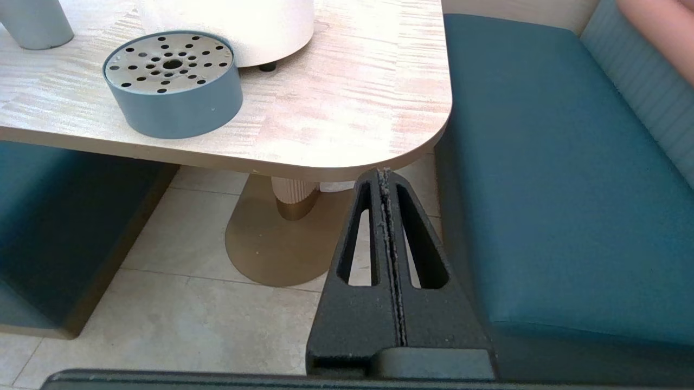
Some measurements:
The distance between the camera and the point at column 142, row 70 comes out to 32.3 cm.
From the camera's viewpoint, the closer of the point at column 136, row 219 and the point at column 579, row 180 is the point at column 579, row 180.
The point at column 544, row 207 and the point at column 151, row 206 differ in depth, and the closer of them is the point at column 544, row 207.
